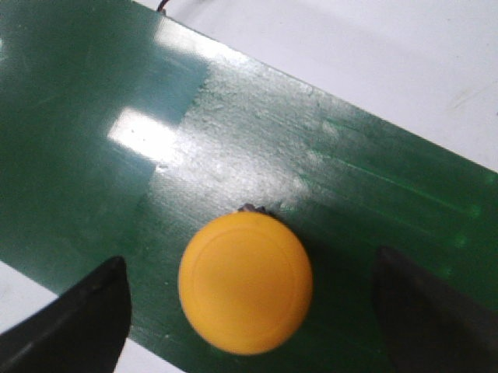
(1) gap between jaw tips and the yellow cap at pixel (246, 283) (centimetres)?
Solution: Roughly 0.8 centimetres
